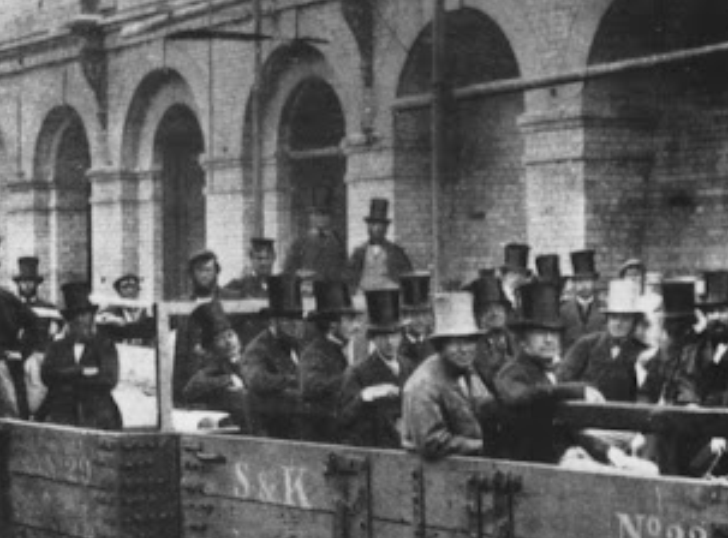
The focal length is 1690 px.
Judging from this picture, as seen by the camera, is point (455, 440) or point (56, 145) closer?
point (455, 440)

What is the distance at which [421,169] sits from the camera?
15.9 metres

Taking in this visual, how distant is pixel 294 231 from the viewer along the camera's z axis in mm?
18054

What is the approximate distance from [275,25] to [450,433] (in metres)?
11.5

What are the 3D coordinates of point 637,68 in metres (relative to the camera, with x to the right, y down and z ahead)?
(2.14, -1.57, 13.06)

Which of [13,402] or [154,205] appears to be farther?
[154,205]

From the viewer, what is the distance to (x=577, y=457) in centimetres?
671

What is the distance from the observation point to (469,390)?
6.95 metres

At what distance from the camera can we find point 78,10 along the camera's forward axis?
1787 cm

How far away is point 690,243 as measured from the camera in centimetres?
1439

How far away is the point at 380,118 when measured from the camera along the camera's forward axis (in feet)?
53.4

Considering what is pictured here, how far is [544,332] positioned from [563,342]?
3424 millimetres

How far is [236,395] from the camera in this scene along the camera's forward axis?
31.6 feet

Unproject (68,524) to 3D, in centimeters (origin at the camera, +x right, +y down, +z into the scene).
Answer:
(-143, 124, 827)

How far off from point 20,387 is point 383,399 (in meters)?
3.80

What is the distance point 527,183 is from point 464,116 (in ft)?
4.74

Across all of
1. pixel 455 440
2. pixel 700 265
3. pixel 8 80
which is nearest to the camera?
pixel 455 440

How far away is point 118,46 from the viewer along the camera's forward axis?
18132 millimetres

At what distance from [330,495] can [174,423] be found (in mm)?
1980

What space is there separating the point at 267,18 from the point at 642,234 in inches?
194

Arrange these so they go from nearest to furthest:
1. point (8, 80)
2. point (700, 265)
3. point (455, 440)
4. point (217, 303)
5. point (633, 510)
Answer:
point (633, 510)
point (455, 440)
point (217, 303)
point (700, 265)
point (8, 80)

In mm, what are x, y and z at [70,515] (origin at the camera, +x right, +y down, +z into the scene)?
(-1415, 1192, 8242)
